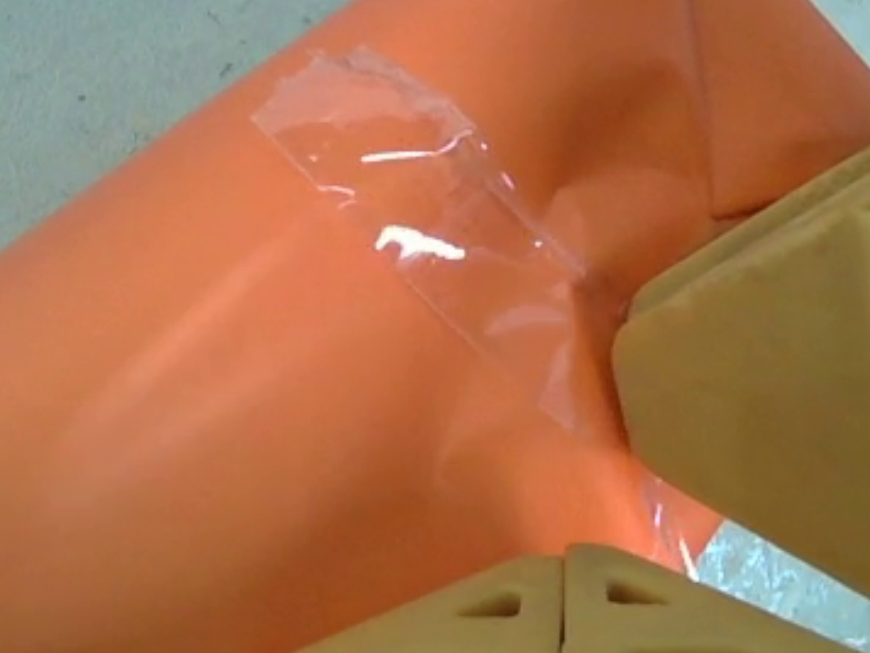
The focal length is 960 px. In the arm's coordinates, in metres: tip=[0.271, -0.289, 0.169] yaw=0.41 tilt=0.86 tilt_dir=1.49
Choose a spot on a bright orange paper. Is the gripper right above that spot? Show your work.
Bright orange paper: at (184, 439)
Where the gripper would land: (245, 541)
Offset right in the picture ≈ -0.037 m
Offset up in the picture ≈ 0.013 m
Picture right, in the arm's axes = (cos(yaw), sin(yaw)) = (cos(0.41), sin(0.41)) = (0.917, 0.399)
Picture up, in the arm's axes = (-sin(yaw), cos(yaw)) = (-0.399, 0.917)
Move = offset right * picture right + offset up * picture up = -0.037 * (0.917, 0.399) + 0.013 * (-0.399, 0.917) = (-0.039, -0.003) m
New position = tip + move = (0.271, -0.289) + (-0.039, -0.003) = (0.232, -0.292) m
Distance to move = sqrt((-0.039)^2 + (-0.003)^2) = 0.039 m
Lined up (within 0.02 m)? 0.039 >= 0.02, so no
